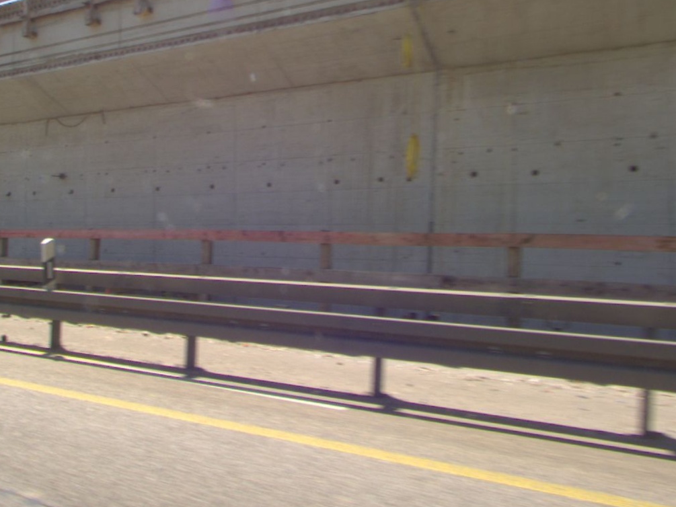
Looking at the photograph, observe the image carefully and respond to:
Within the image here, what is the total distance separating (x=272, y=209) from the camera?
10526 mm

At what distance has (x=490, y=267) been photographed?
9.09 meters

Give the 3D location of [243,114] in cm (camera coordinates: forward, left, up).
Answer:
(1072, 157, 221)

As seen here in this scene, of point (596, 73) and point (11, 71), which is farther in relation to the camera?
point (11, 71)

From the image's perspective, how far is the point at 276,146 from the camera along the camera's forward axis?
34.3 feet

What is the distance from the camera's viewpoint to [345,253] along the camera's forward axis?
10.00 meters

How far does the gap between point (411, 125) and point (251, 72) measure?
2644 mm

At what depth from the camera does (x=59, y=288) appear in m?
7.37

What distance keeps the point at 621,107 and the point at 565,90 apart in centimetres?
68

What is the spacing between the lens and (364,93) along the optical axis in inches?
384

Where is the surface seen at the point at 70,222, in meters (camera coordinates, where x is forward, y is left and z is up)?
(12.53, 5.28, 0.58)

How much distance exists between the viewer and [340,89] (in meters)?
9.91

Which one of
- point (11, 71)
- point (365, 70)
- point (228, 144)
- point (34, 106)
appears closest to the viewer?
point (365, 70)

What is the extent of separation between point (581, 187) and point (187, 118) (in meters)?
6.38

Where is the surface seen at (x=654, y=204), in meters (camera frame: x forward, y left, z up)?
(8.28, -3.72, 0.57)

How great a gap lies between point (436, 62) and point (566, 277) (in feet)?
10.5

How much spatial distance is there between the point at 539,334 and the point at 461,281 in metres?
0.97

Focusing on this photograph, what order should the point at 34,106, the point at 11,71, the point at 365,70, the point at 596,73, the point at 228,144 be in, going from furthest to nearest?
the point at 34,106
the point at 11,71
the point at 228,144
the point at 365,70
the point at 596,73

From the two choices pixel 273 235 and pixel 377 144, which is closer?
pixel 273 235

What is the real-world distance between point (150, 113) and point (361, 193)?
4.42 meters

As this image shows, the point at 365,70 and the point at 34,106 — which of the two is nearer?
the point at 365,70

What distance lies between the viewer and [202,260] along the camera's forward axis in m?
9.17

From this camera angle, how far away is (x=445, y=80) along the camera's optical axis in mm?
9211
